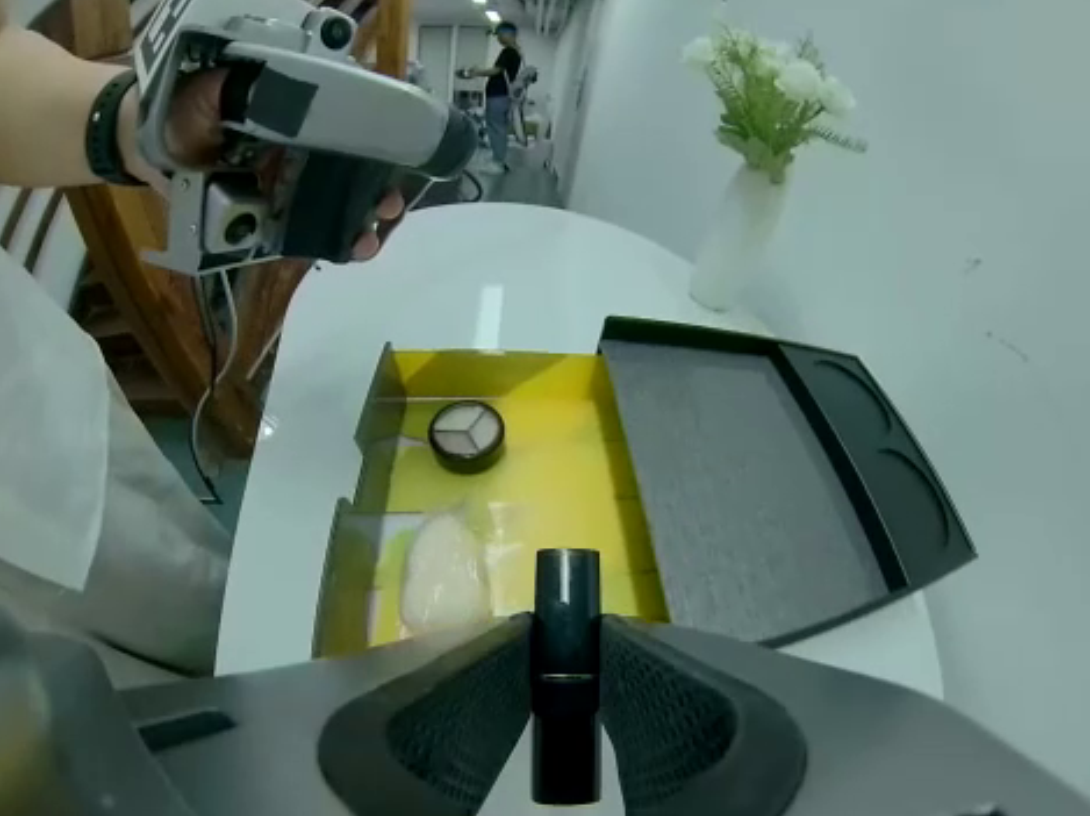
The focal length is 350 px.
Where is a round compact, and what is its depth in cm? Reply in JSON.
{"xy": [463, 435], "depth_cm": 21.6}
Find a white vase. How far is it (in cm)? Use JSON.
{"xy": [742, 245], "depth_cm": 34.0}
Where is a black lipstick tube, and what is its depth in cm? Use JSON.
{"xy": [563, 649], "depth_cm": 10.6}
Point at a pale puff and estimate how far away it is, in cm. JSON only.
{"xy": [440, 570], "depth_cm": 14.3}
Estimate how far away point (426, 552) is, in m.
0.147
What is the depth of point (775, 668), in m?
0.066
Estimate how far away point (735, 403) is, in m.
0.216
